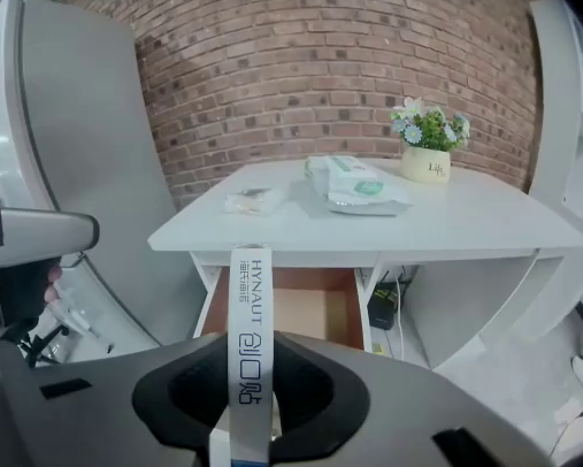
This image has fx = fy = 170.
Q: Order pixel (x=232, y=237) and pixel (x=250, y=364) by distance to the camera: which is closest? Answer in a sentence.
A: Pixel (x=250, y=364) is closer to the camera.
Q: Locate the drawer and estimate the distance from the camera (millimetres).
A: (x=297, y=308), 369 millimeters
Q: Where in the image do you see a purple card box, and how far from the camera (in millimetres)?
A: I'd need a view that shows the purple card box, and this one doesn't.
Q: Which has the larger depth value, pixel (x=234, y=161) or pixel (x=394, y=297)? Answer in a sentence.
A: Pixel (x=394, y=297) is the more distant one.
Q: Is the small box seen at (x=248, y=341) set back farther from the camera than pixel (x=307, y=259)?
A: no
